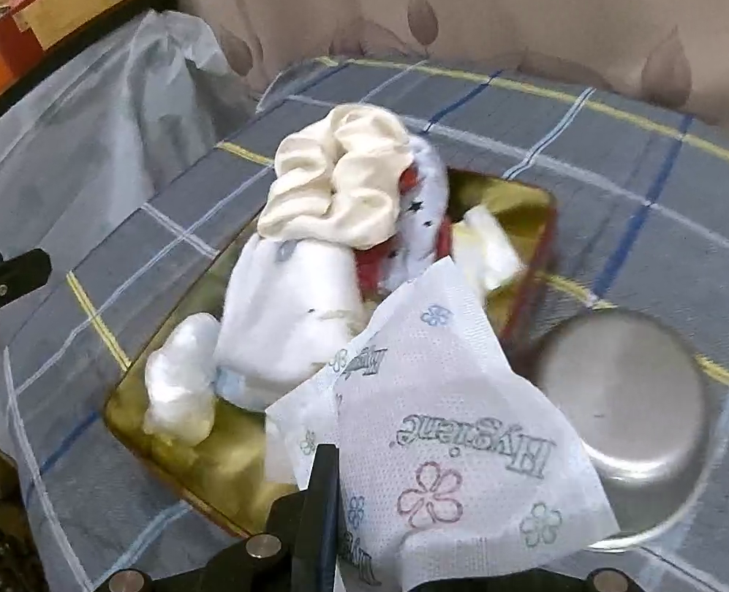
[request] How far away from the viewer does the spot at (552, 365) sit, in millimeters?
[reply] 181 mm
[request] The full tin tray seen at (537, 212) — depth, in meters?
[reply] 0.249 m
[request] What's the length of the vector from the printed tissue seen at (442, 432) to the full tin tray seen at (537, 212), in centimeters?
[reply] 19.7 cm
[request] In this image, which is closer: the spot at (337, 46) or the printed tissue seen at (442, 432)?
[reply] The printed tissue seen at (442, 432)
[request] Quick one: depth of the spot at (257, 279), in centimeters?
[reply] 20.9 cm
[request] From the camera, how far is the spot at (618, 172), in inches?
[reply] 11.9 in
